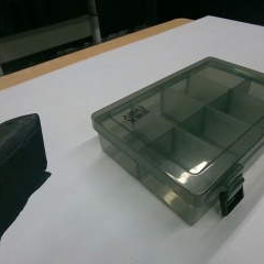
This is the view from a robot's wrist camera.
Estimate, in the real 3D scene, the distance from the surface at x=126, y=150 to the surface at x=96, y=94. (in centimetres) Tell me briefly.
Roughly 17.2 centimeters in a straight line.
Which is closer: the surface at x=169, y=237, the surface at x=96, y=94? Tell me briefly.
The surface at x=169, y=237, by the look of it.
Does the surface at x=69, y=42 sit beyond the 100 centimeters mark from the camera? Return a boolean.
true
dist the surface at x=215, y=161 to the surface at x=169, y=237? (in centimetres) Answer in a sentence.
My estimate is 6.8 centimeters.
